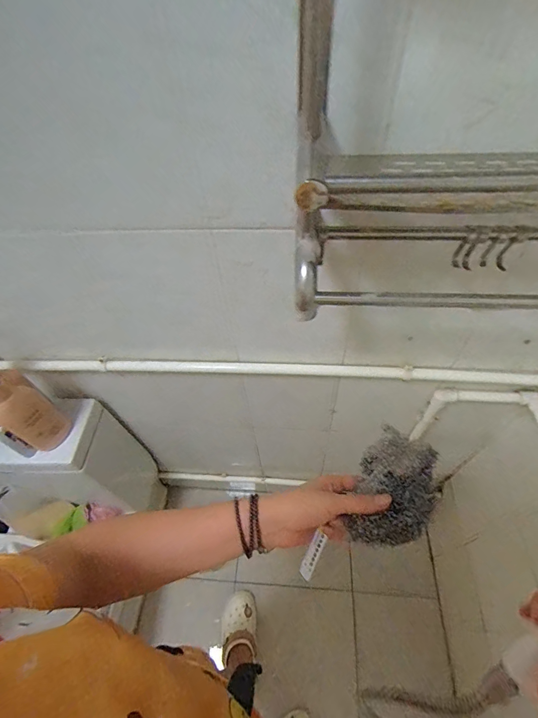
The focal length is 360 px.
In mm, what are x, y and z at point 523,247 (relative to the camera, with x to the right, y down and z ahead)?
(324, -142, 459)

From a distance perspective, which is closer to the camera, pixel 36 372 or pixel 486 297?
pixel 486 297

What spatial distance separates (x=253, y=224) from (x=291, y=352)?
260mm

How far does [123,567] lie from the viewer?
34.1cm

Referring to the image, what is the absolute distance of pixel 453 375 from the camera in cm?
66.9

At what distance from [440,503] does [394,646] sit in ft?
1.443

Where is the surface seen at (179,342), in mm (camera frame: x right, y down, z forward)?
(-162, -31, 655)

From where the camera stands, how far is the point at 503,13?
0.290m

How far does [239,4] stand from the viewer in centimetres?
25.8

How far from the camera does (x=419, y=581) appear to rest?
114.5 centimetres

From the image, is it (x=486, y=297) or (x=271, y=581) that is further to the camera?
(x=271, y=581)

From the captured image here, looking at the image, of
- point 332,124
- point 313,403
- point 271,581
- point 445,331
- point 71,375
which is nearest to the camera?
point 332,124

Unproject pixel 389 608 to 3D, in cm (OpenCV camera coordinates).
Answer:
(37.8, 78.4, 113.4)

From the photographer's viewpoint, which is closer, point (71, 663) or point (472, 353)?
point (71, 663)

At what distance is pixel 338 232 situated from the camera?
391 millimetres

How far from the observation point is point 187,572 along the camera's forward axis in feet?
1.209

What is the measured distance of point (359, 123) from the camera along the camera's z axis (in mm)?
354

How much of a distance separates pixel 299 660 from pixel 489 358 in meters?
1.104

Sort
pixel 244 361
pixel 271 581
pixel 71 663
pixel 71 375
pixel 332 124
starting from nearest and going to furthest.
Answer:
pixel 71 663
pixel 332 124
pixel 244 361
pixel 71 375
pixel 271 581

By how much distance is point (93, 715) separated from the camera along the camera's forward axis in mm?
212

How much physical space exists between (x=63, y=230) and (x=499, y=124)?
0.503 m

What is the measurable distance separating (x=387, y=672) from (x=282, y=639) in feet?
1.054

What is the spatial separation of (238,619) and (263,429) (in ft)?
2.107
